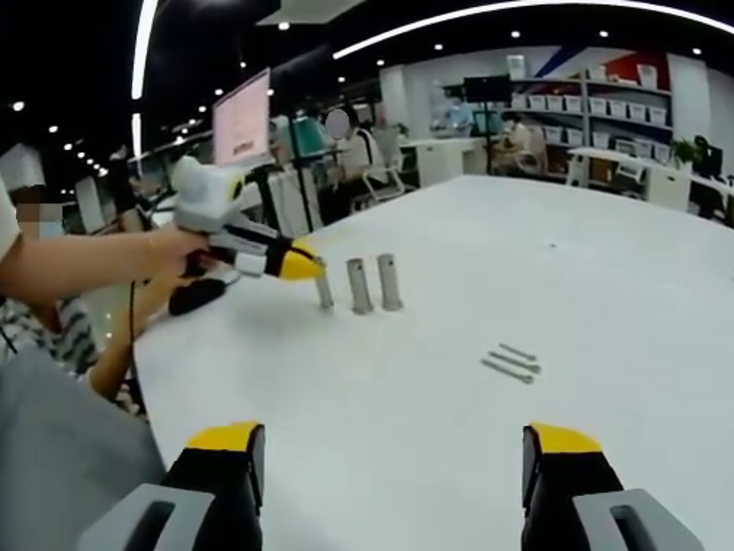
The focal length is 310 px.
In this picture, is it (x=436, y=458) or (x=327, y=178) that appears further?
(x=327, y=178)

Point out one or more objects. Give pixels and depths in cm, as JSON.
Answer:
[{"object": "cotter pins", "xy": [510, 362], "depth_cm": 24.8}]

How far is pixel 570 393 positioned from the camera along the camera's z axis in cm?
20.0

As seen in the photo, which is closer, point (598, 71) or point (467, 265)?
point (467, 265)

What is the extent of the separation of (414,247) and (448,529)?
43.9 centimetres

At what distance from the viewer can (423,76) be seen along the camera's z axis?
528.9 centimetres

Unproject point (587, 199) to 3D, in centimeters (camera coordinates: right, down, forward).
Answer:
(63.1, -23.0, 70.2)

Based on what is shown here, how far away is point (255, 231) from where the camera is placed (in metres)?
0.342

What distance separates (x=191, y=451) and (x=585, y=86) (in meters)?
5.771

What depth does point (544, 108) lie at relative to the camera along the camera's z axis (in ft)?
13.322

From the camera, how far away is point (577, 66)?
134.10 inches

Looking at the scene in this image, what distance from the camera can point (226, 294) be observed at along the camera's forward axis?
0.474 metres

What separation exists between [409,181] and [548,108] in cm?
302.2

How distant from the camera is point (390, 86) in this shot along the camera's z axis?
5598mm

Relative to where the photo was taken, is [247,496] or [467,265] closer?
[247,496]

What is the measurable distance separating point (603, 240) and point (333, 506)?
1.940 feet

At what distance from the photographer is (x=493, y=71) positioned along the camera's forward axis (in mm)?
4412

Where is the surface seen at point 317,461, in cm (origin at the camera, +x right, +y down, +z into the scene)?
(-3.8, 13.4, 19.2)
